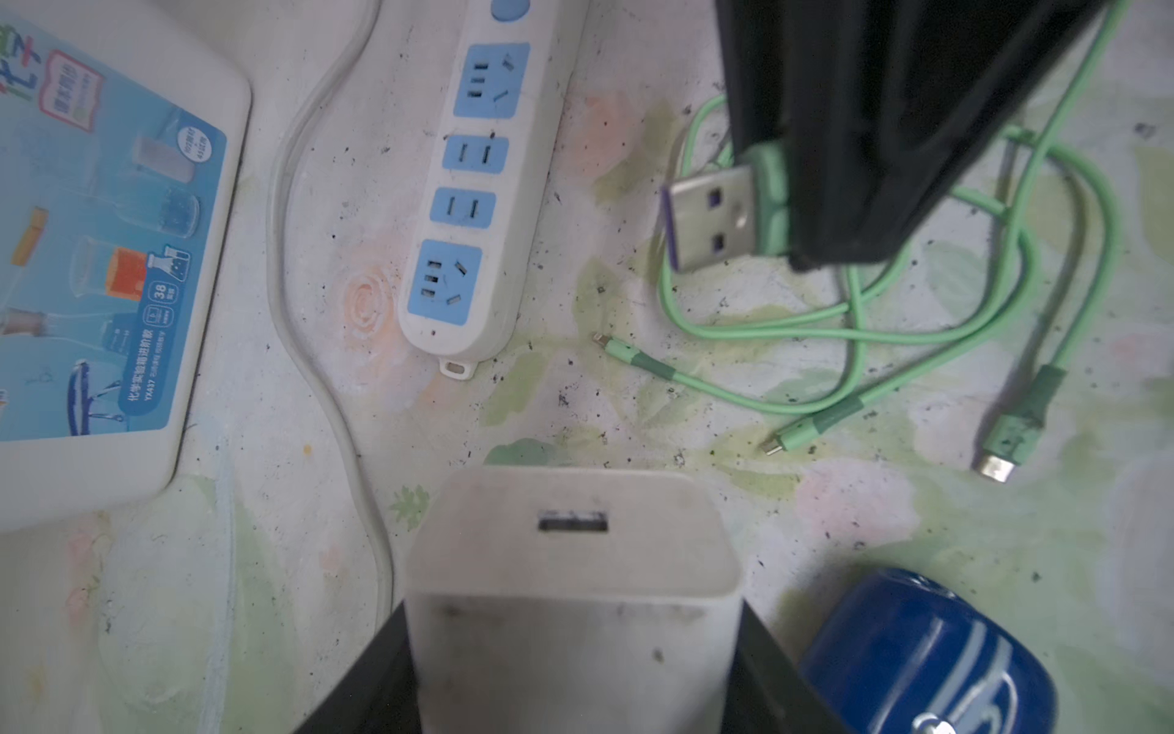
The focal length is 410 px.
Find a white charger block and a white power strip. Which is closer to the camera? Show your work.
White charger block: at (572, 597), depth ≈ 5.9 cm
White power strip: at (520, 41), depth ≈ 19.0 cm
Depths: 5.9 < 19.0
Closer to the camera: white charger block
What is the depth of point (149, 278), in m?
0.242
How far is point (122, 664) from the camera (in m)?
0.279
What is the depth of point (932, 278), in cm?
15.4
